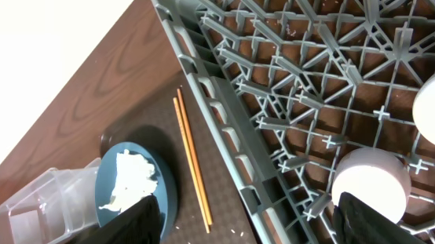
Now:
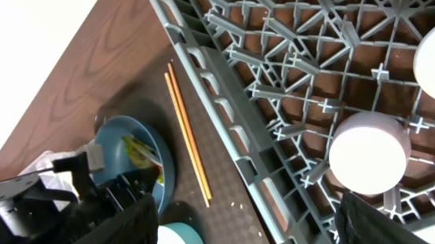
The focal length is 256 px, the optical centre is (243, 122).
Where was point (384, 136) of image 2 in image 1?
[384, 175]
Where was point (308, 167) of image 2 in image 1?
[310, 198]
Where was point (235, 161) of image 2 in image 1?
[240, 190]
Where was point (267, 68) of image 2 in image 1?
[273, 100]
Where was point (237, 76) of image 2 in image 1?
[244, 105]
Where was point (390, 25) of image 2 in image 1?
[391, 67]
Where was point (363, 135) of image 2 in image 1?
[365, 173]
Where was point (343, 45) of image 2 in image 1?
[346, 83]
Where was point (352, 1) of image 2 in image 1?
[355, 42]
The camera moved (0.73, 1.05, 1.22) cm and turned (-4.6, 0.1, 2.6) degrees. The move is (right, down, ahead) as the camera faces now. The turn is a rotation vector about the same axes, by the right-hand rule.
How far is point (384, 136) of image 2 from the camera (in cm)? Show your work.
Same point in image 1: (384, 175)
Lens distortion: small
Corrected for the turn = (384, 175) rotated by (4.6, -0.1, -2.6) degrees = (383, 148)
Parallax in y = 148 - 136 = 12 px
Pixels from centre = 148 - 122 = 26 px
Depth = (focal length * move down - pixels from centre * move ahead) / parallax = (256 * 1.05 - 26 * 1.22) / 12 = (268.8 - 31.72) / 12 = 237.08 / 12 = 19.8 cm
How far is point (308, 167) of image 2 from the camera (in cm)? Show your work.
Same point in image 1: (310, 198)
Lens distortion: small
Corrected for the turn = (310, 198) rotated by (4.6, -0.1, -2.6) degrees = (311, 173)
Parallax in y = 173 - 167 = 6 px, too small to triangulate
Depth by eye ≈ 31.9 cm
